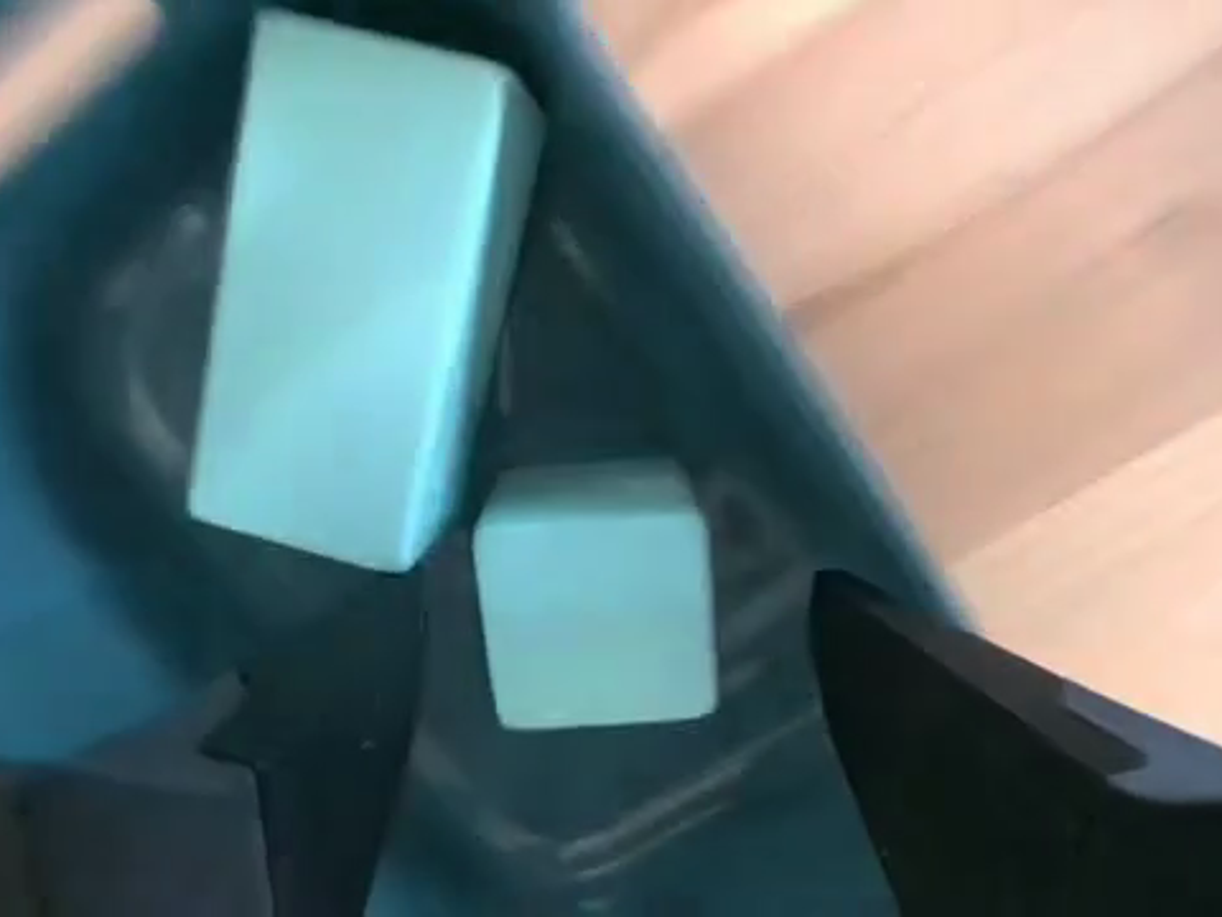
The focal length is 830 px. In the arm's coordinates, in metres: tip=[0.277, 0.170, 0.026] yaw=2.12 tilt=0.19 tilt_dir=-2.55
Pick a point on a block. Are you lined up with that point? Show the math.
Block: pixel (591, 531)
Where the gripper would land: (620, 610)
Offset right in the picture ≈ -0.004 m
Offset up in the picture ≈ 0.013 m
Picture right, in the arm's axes = (cos(yaw), sin(yaw)) = (cos(2.12), sin(2.12)) = (-0.522, 0.853)
Picture up, in the arm's axes = (-sin(yaw), cos(yaw)) = (-0.853, -0.522)
Move = offset right × picture right + offset up × picture up = -0.004 × (-0.522, 0.853) + 0.013 × (-0.853, -0.522) = (-0.009, -0.010) m
Goal = tip + move = (0.277, 0.170) + (-0.009, -0.010) = (0.268, 0.160) m
Length of the move = √((-0.009)² + (-0.010)²) = 0.013 m
Lined up (within 0.02 m)? 0.013 < 0.02, so yes
